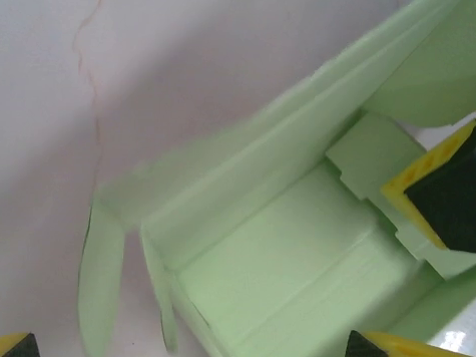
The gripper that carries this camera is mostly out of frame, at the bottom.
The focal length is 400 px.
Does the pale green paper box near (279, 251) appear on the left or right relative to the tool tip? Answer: With the gripper as reference, the pale green paper box sits to the right.
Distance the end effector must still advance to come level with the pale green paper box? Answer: Ignoring sideways offset, the pale green paper box is ahead of the fingertips along the gripper's axis by 14.1 cm.
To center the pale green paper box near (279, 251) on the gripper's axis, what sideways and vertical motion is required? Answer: The sideways and vertical offset from the gripper's axis to the pale green paper box near (279, 251) is 5.5 cm right and 6.0 cm down.
